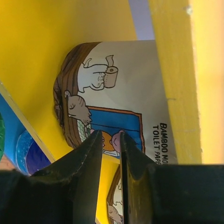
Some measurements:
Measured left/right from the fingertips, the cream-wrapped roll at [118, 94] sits 0.6 cm to the right.
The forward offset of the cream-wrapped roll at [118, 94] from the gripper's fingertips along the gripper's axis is 1.8 cm.
